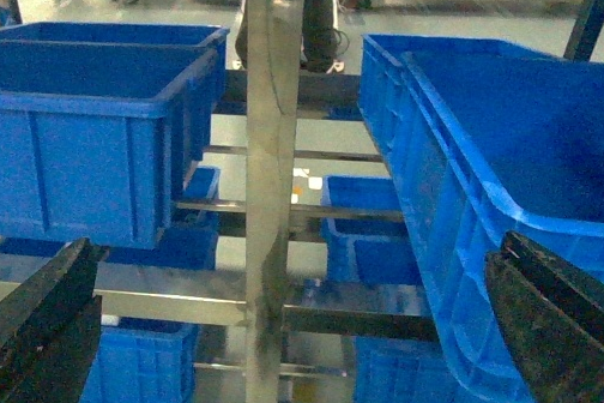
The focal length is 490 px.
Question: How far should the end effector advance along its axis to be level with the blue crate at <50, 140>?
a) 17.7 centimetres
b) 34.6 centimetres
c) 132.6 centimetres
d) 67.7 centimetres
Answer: b)

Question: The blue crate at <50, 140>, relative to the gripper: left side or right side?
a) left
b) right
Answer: a)

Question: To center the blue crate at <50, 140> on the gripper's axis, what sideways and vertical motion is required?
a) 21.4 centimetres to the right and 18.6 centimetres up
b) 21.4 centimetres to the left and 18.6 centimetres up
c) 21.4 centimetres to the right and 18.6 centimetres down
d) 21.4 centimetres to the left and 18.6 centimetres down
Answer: d)

